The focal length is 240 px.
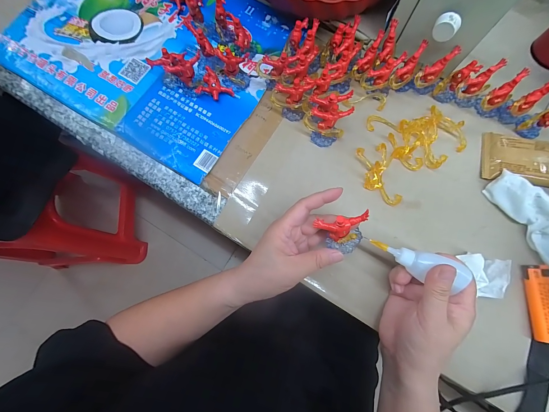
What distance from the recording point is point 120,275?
1.046 metres

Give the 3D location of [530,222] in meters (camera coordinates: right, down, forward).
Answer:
(0.297, 0.019, 0.283)

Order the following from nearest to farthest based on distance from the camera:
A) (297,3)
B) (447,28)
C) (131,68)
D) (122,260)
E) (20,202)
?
1. (447,28)
2. (297,3)
3. (131,68)
4. (20,202)
5. (122,260)

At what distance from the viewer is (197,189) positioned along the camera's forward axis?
12.61 inches

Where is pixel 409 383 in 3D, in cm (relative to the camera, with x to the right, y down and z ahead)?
(12.8, 16.9, 23.2)

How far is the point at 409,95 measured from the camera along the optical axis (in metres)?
0.344

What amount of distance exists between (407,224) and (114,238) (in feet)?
3.215

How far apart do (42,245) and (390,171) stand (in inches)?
38.24

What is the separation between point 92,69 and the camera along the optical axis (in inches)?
13.84

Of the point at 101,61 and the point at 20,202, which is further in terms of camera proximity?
the point at 20,202

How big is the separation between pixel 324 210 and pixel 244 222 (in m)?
0.101

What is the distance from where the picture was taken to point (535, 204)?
0.276 metres

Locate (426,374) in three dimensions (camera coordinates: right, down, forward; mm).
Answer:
(139, 154, 223)

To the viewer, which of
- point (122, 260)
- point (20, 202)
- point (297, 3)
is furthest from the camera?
point (122, 260)

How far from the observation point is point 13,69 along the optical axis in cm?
36.2

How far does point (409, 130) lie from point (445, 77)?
0.306 ft

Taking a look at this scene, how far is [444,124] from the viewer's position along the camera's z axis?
32.2cm

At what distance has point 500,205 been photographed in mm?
297

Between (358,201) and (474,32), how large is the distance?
0.237 metres

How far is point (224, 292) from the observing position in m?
0.253

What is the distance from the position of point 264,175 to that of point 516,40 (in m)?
0.435

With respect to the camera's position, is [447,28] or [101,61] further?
[101,61]

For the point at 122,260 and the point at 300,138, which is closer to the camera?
the point at 300,138
